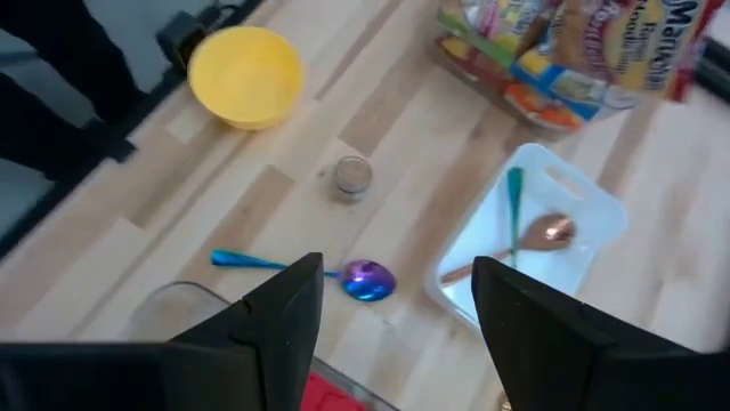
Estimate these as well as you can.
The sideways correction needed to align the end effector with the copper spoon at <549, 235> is 203 mm right.
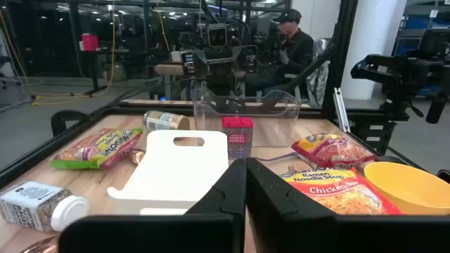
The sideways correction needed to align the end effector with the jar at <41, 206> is 243 mm left.
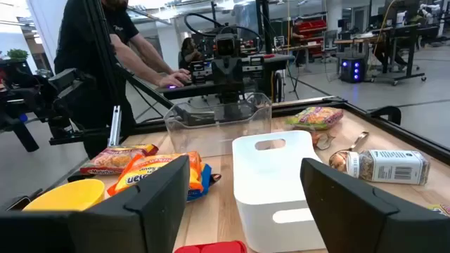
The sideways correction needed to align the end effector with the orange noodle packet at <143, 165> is 154 mm left.
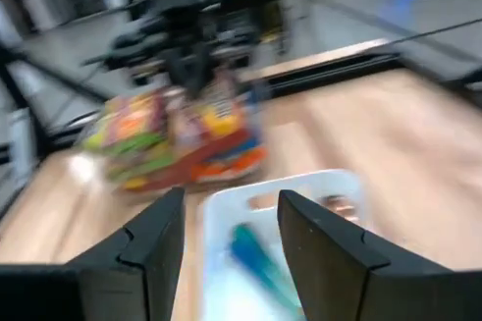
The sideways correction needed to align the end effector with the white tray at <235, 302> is 18 mm right.
